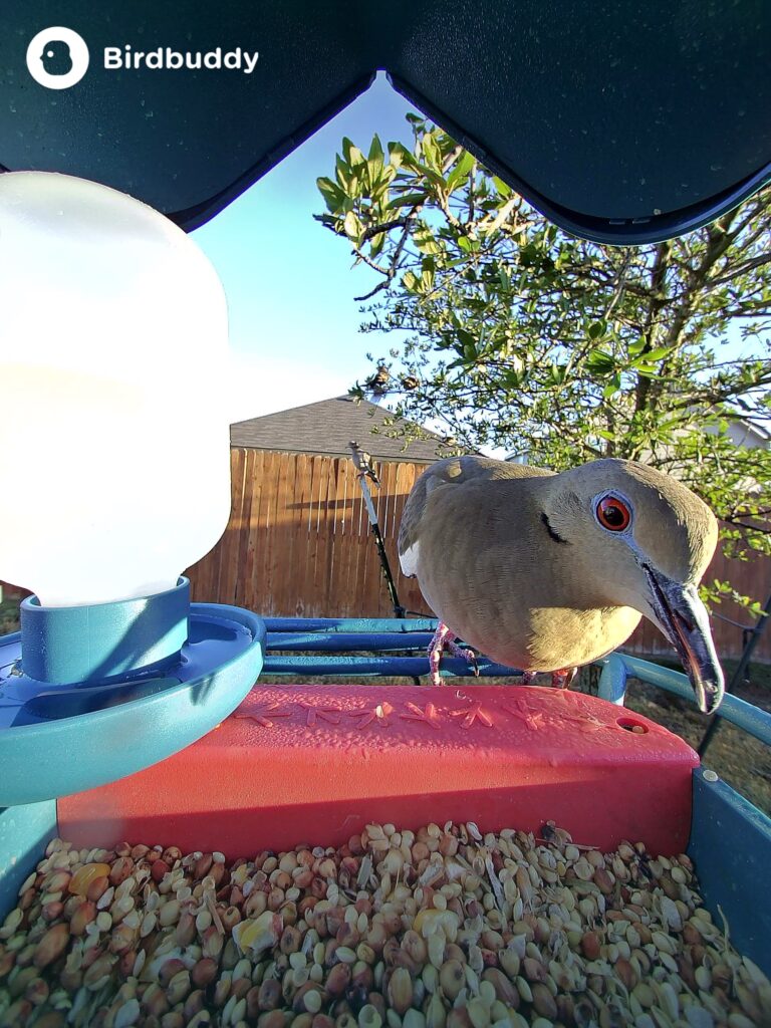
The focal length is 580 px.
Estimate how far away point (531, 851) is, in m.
0.167
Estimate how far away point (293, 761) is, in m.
0.164
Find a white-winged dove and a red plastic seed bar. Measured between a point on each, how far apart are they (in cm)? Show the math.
White-winged dove: pixel (559, 561), depth ≈ 21.9 cm
Red plastic seed bar: pixel (403, 772), depth ≈ 16.8 cm
Gap across the image ≈ 8.3 cm
Depth gap = 21.9 − 16.8 = 5.1 cm
Distance = √(gap across the image² + depth gap²) = √(8.3² + 5.1²) = 9.7 cm
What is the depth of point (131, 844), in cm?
16.4
